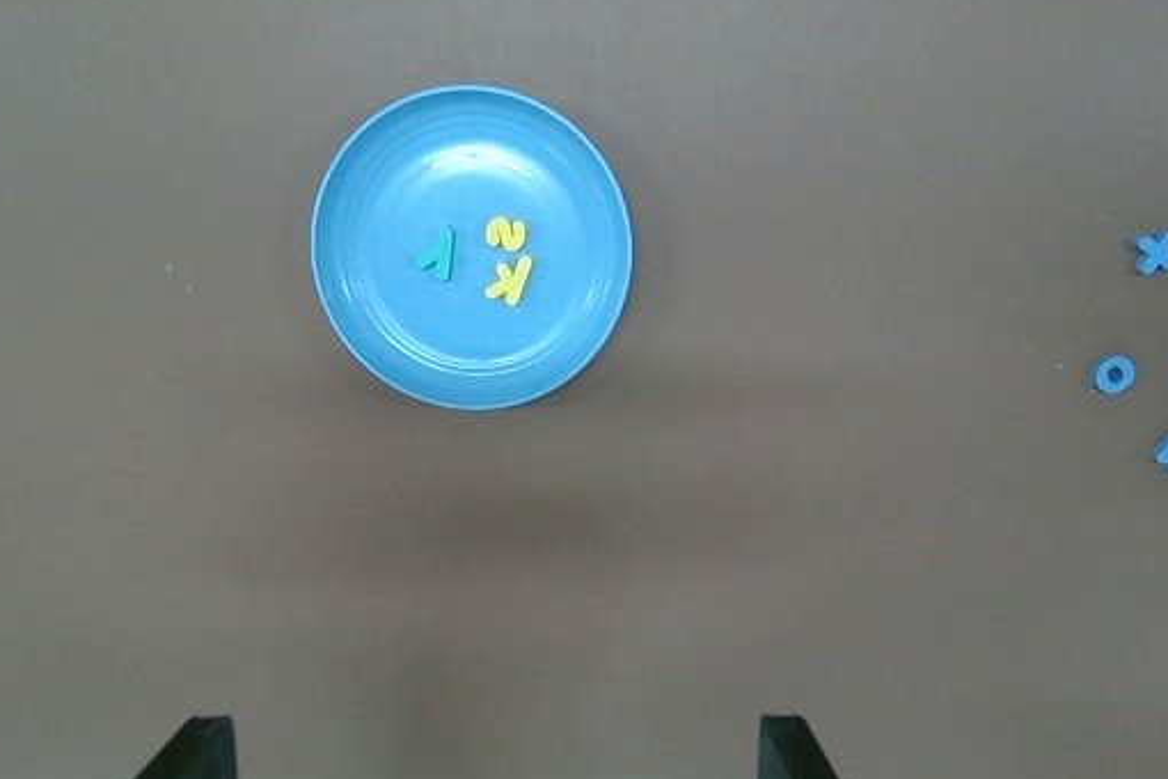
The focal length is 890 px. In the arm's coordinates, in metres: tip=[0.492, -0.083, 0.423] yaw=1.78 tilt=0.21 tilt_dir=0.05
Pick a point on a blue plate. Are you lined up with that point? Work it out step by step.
Blue plate: pixel (470, 234)
Spot straight below the gripper: (561, 305)
Gap right in the picture ≈ -0.056 m
Gap up in the picture ≈ 0.046 m
Picture right, in the arm's axes = (cos(yaw), sin(yaw)) = (cos(1.78), sin(1.78)) = (-0.208, 0.978)
Picture up, in the arm's axes = (-sin(yaw), cos(yaw)) = (-0.978, -0.208)
Move = gap right * picture right + gap up * picture up = -0.056 * (-0.208, 0.978) + 0.046 * (-0.978, -0.208) = (-0.033, -0.064) m
Goal = tip + move = (0.492, -0.083) + (-0.033, -0.064) = (0.459, -0.147) m
Distance to move = sqrt((-0.033)^2 + (-0.064)^2) = 0.072 m
Lined up (within 0.02 m)? 0.072 >= 0.02, so no
